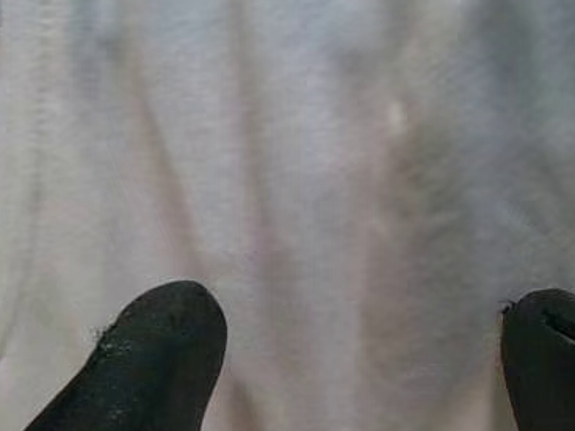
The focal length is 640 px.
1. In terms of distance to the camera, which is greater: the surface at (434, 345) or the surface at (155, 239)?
the surface at (155, 239)
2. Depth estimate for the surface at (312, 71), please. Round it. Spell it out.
eleven centimetres
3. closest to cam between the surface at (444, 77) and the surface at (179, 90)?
the surface at (444, 77)
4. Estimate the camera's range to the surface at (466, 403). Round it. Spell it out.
eleven centimetres
